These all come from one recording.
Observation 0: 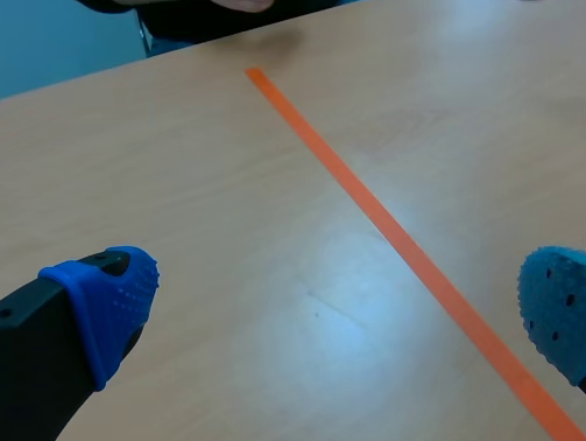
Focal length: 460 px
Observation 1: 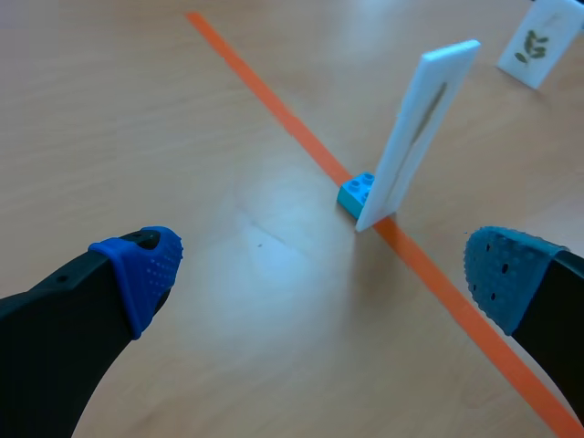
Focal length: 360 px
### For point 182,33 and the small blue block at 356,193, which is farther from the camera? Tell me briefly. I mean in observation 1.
Point 182,33 is the farther one.

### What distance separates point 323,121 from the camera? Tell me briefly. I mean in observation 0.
51.8 cm.

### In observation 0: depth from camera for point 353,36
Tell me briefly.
Its depth is about 64.2 cm.

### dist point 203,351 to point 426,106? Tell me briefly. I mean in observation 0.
Around 37.2 cm, point to point.

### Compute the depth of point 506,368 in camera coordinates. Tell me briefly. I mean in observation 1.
Close to 24.1 cm.

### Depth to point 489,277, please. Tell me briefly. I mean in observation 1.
It's about 9.8 cm away.

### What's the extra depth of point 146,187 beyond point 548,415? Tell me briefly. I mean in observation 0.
My estimate is 16.3 cm.

